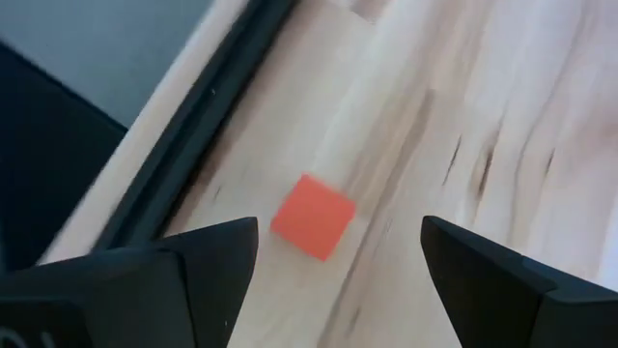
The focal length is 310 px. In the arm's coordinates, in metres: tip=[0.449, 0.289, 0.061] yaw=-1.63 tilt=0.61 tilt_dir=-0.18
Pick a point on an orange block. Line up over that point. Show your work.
Orange block: at (313, 217)
Spot straight below the gripper: (331, 236)
Error right in the picture: about -0.008 m
Error up in the picture: about 0.008 m
Picture right, in the arm's axes = (cos(yaw), sin(yaw)) = (cos(-1.63), sin(-1.63)) = (-0.059, -0.998)
Picture up, in the arm's axes = (-sin(yaw), cos(yaw)) = (0.998, -0.059)
Move = error right * picture right + error up * picture up = -0.008 * (-0.059, -0.998) + 0.008 * (0.998, -0.059) = (0.008, 0.008) m
New position = tip + move = (0.449, 0.289) + (0.008, 0.008) = (0.457, 0.297) m
Distance to move = sqrt(0.008^2 + 0.008^2) = 0.011 m
Lined up before moving (within 0.02 m)? 0.011 < 0.02, so yes
